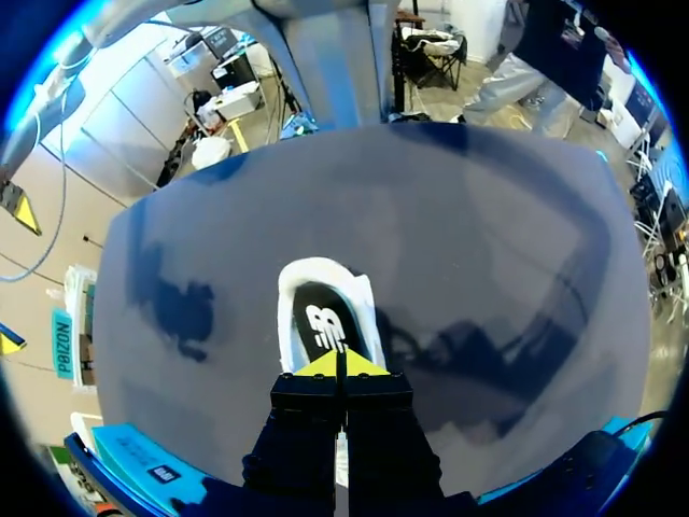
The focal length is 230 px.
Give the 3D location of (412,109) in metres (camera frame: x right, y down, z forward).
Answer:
(0.532, -1.169, 1.372)

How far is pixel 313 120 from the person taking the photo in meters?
0.712

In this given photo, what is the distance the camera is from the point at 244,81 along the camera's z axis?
1590 mm

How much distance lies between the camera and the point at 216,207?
1.219 ft

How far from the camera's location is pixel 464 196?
0.955ft

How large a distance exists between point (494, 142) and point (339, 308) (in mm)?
408

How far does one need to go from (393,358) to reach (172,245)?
0.451 metres

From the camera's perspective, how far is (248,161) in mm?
394

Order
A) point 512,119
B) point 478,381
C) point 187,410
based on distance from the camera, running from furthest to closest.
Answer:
point 512,119, point 187,410, point 478,381

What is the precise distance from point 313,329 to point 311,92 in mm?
704

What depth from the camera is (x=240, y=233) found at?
1.118 feet

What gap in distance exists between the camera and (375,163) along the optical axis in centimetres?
33.5

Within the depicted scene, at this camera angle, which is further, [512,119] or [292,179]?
[512,119]

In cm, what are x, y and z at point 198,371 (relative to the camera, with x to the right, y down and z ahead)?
(-23.2, 17.3, 28.4)

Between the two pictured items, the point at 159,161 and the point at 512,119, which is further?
the point at 159,161

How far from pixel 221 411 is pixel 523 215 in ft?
1.822

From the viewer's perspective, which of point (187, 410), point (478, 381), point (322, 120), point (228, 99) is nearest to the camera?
point (478, 381)

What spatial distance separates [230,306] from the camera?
306 millimetres

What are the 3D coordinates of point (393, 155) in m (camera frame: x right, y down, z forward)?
(0.083, -0.176, 0.333)

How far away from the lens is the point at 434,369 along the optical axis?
0.767ft

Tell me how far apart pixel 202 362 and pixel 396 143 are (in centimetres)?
48.0

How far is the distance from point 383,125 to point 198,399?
1.894ft
